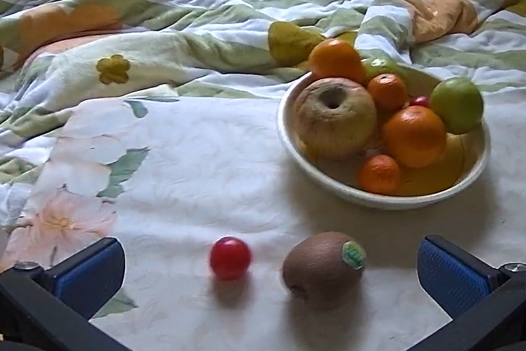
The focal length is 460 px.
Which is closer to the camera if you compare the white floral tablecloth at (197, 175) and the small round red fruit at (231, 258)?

the small round red fruit

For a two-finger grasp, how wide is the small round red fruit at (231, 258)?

3.1 cm

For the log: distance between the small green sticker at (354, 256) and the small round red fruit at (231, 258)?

8.5 cm

